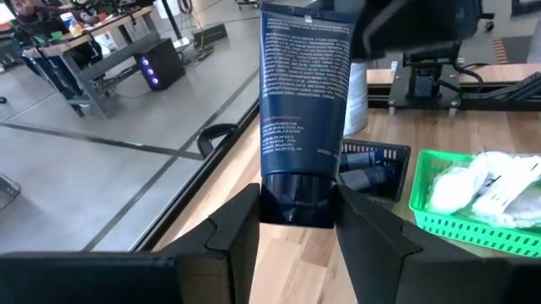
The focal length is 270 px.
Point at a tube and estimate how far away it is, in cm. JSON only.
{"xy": [302, 93], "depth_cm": 10.3}
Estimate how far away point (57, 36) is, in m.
3.040
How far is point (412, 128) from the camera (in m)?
0.522
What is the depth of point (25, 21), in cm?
304.7
